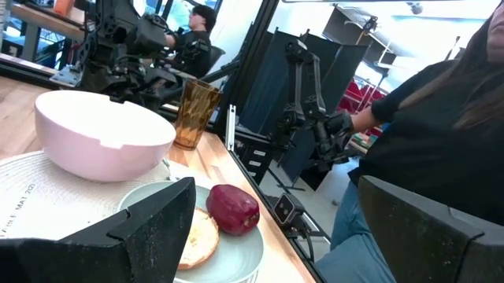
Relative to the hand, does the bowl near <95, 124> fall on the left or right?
left
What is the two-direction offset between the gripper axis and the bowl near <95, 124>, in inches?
left 10.8 in, then down 2.2 in
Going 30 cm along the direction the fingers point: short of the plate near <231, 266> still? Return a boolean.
false
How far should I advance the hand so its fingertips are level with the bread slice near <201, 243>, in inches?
5.8 in
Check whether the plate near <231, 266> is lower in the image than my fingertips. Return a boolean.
true
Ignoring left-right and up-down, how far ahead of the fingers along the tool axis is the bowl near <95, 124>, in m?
0.307 m
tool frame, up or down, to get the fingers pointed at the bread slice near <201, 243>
down
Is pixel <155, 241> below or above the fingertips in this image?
below
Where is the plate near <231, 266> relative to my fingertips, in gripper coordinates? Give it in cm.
left 3.9 cm, then down 19.8 cm, then forward 15.1 cm
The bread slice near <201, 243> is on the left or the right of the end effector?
left
